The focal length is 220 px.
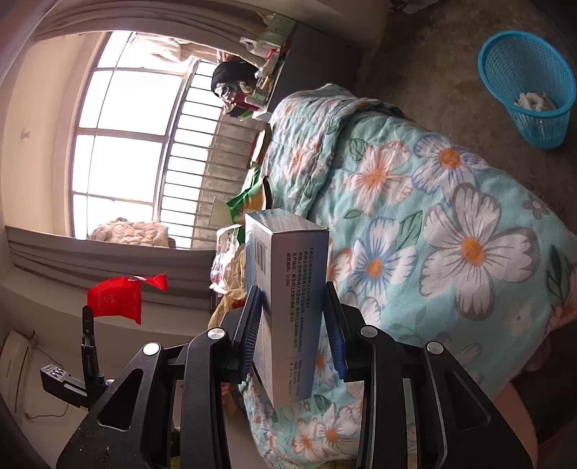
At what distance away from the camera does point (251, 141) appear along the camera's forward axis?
222.1 cm

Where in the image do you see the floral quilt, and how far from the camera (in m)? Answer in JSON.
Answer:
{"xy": [450, 224], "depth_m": 0.106}

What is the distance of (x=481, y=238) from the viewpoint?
8.8 centimetres

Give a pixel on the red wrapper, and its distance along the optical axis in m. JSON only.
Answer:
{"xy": [115, 298], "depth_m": 0.285}

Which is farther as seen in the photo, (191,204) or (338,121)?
(191,204)

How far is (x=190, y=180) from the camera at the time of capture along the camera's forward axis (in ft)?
7.11

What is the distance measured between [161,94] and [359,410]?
2.75 meters

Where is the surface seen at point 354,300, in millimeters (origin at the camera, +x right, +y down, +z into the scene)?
(46, 50, 165)

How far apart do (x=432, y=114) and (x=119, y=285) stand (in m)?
0.97

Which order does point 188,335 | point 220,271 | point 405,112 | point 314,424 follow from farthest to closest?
1. point 188,335
2. point 405,112
3. point 220,271
4. point 314,424

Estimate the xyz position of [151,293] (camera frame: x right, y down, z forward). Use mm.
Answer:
(-1078, 419, 1361)

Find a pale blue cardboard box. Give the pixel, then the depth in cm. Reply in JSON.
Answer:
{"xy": [285, 289], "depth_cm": 10.1}

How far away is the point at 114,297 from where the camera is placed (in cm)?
28.4

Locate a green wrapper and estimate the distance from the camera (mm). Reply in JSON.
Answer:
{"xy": [245, 202], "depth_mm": 407}

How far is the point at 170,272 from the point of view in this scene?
57.07 inches

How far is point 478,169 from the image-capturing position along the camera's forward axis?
0.327ft

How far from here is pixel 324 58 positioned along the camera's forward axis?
0.87m

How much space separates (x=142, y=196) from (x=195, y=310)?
1.58 metres

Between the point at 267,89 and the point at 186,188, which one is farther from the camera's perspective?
the point at 186,188

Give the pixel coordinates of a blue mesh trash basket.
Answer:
(529,87)

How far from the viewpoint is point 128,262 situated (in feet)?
4.15

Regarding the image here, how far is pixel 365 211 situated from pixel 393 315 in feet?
0.28
